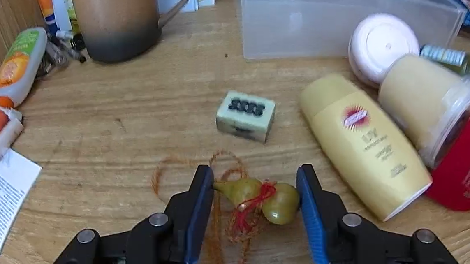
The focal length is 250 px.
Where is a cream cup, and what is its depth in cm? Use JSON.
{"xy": [425, 102], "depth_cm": 13.1}
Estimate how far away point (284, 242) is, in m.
0.12
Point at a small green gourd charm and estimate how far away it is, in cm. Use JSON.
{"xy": [260, 197], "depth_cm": 10.1}
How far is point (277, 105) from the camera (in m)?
0.19
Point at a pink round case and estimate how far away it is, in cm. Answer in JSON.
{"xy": [380, 46], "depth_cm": 18.2}
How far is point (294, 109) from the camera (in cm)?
18.6
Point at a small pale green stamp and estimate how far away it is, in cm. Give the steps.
Position in the image: (246, 116)
Opposite edges: (218, 108), (272, 122)
Span in the image = √((272 - 218)² + (122 - 108)²) = 56 px
Physical span ≈ 3.6 cm
Distance = focal length × physical span / span in the image = 250 × 3.6 / 56 = 16.1 cm
